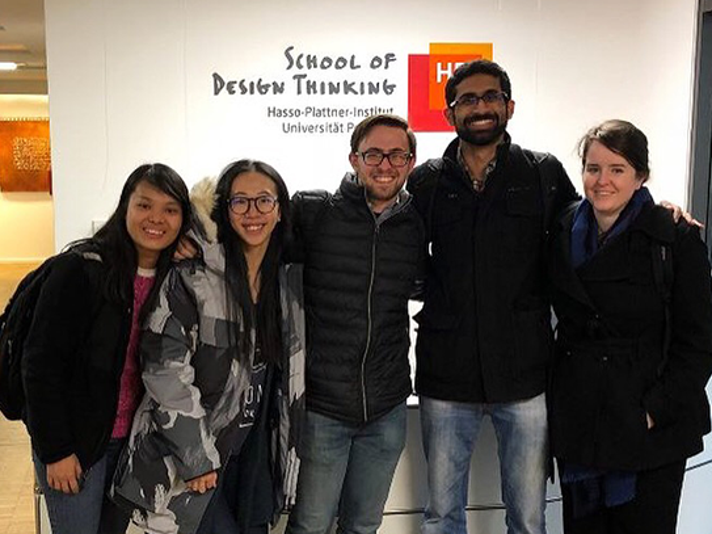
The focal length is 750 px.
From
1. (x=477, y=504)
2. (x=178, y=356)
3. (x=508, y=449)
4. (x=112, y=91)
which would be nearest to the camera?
(x=178, y=356)

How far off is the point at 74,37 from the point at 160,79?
497 mm

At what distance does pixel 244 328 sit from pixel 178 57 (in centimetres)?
280

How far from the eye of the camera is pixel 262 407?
1.94 metres

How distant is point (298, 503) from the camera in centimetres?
208

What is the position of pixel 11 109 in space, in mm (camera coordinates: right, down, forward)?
(-5790, -2642, 12556)

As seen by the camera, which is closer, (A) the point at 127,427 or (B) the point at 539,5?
(A) the point at 127,427

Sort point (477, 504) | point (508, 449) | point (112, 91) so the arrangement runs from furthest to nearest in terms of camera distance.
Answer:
point (112, 91) → point (477, 504) → point (508, 449)

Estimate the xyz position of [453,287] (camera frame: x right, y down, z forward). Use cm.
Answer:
(27, 6, 210)

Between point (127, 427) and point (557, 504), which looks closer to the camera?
point (127, 427)

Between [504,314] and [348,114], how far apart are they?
260cm

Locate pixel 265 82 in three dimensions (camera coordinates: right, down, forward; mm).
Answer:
(-521, -1064, 4325)

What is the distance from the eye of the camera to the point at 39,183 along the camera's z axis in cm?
1249

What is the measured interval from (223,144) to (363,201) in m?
2.47

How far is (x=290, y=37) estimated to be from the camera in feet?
14.1

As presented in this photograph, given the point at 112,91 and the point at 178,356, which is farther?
the point at 112,91

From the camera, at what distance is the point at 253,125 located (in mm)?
4343

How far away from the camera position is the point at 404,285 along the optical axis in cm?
206

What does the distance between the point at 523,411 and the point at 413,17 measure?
293cm

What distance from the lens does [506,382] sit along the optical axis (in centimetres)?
207

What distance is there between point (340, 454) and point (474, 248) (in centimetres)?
67

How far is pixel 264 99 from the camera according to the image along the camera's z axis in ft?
14.2

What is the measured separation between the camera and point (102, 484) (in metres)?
1.88
